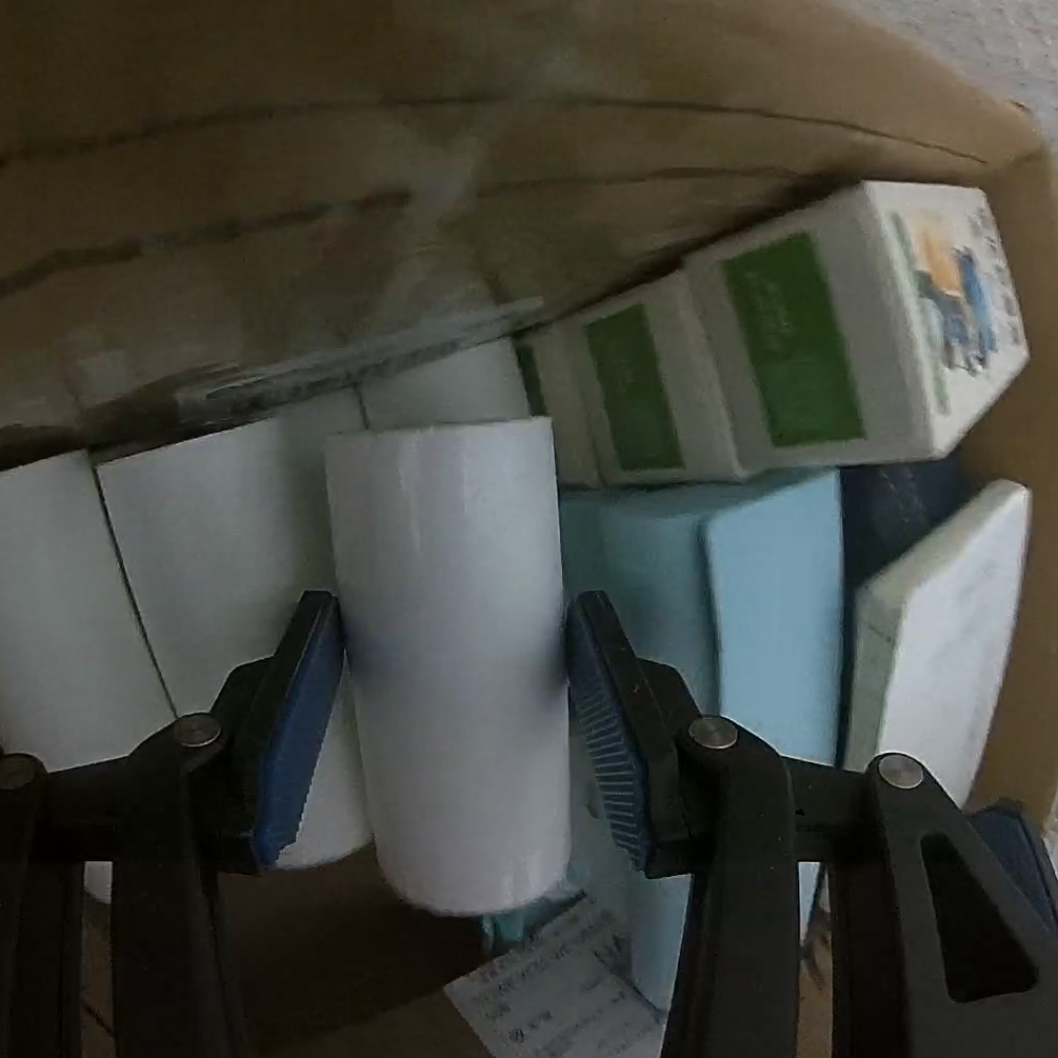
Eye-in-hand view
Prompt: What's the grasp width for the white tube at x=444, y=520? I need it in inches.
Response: roughly 1.4 inches

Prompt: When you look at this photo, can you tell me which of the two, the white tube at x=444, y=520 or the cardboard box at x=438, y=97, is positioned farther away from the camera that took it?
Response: the white tube

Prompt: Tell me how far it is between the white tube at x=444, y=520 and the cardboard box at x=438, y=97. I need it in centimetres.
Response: roughly 6.2 centimetres

